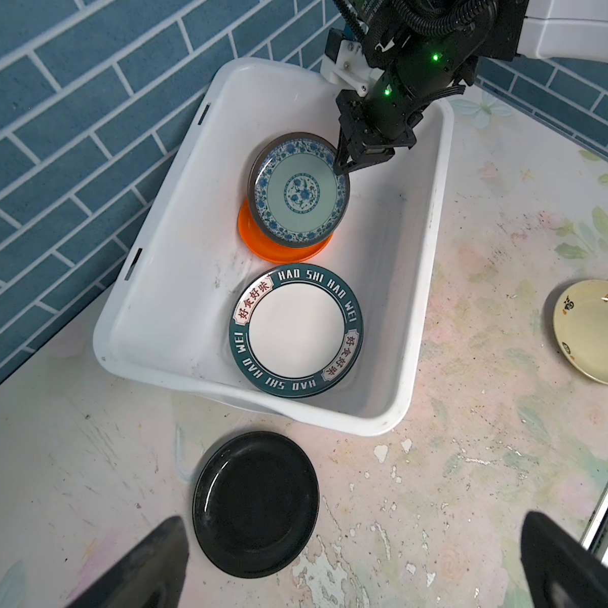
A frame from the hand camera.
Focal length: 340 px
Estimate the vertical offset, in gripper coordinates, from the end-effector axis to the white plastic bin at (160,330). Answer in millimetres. 88 down
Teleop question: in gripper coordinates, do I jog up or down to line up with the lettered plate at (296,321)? down
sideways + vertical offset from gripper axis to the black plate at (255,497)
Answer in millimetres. 114 left / 266 down
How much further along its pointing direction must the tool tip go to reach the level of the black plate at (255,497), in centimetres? 22.9
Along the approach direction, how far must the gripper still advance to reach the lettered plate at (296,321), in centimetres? 37.1
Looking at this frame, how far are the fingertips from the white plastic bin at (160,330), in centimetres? 37.8
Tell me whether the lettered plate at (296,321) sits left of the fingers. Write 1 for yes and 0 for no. 1
